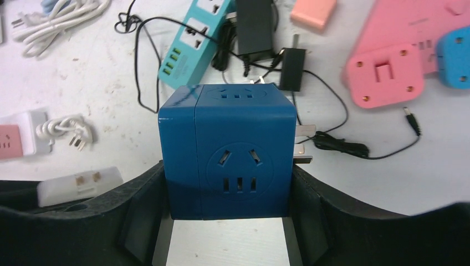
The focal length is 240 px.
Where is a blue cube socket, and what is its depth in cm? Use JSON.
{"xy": [227, 123], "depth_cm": 10.1}
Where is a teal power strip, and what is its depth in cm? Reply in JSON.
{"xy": [191, 52], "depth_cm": 32.1}
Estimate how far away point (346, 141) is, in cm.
29.8
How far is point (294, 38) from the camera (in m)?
0.277
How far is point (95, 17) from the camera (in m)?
0.403
